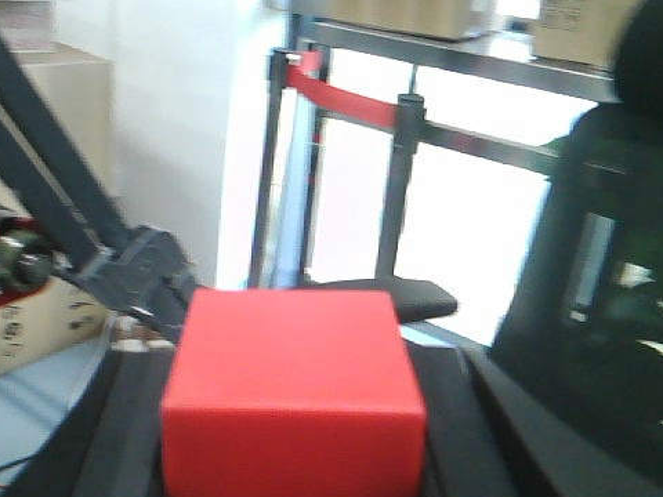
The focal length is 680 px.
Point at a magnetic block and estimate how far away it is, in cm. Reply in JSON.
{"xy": [290, 438], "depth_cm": 8.0}
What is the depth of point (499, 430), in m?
0.089
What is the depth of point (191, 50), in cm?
153.7
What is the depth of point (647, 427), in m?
0.849
